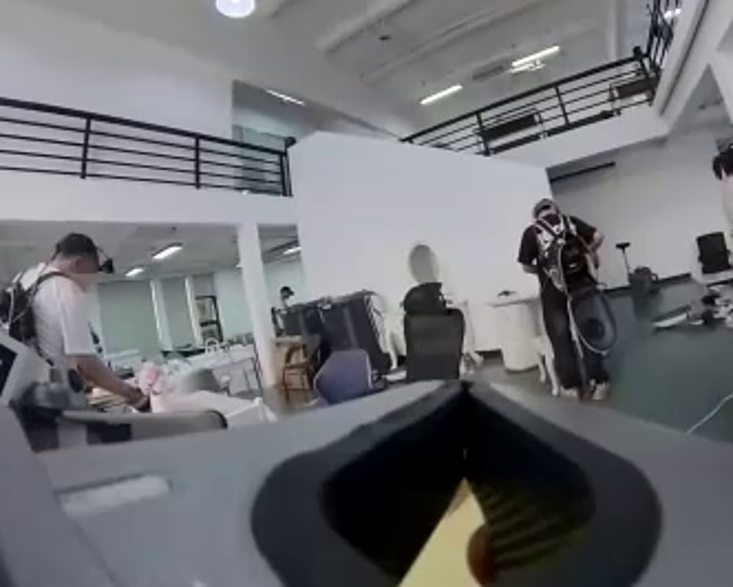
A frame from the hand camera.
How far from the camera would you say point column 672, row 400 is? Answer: Roughly 164.6cm from the viewpoint.
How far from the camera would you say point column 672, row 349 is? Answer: Roughly 224.2cm from the viewpoint.
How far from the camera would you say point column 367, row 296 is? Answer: Roughly 419.3cm from the viewpoint.
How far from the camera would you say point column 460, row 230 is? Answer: Roughly 367.9cm from the viewpoint.
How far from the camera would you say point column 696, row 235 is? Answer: Roughly 359.2cm from the viewpoint.
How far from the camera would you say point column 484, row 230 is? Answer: Roughly 350.0cm from the viewpoint.
